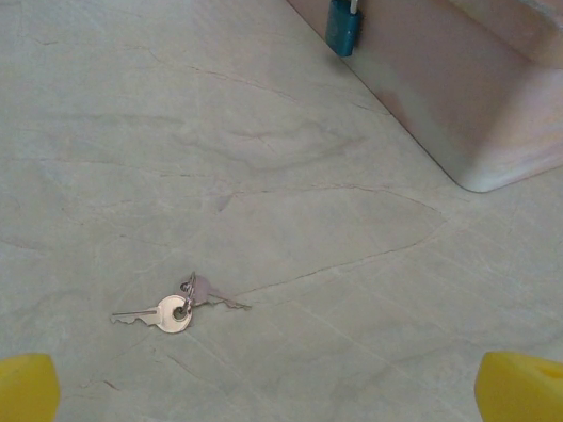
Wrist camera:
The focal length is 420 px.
**So how far away from us is the padlock at pixel (x=343, y=19) in this picture, in m? Round it.**
0.23 meters or so.

**the camera and point (x=116, y=65) less than 0.1 meters apart?**
nope

**What's the 3D distance the padlock at pixel (x=343, y=19) to the pink picture-printed tin at pixel (x=482, y=100), in m? Round it.**
They're about 0.09 meters apart.

**Distance of the pink picture-printed tin at pixel (x=482, y=100) from the lens, in m? Round it.**
It's about 0.18 meters away.

**Between point (x=485, y=183) and point (x=44, y=395), which is at greater depth?**
Point (x=485, y=183) is more distant.

**Point (x=291, y=22) is how far from the camera, in m? Round it.**
About 0.30 meters.

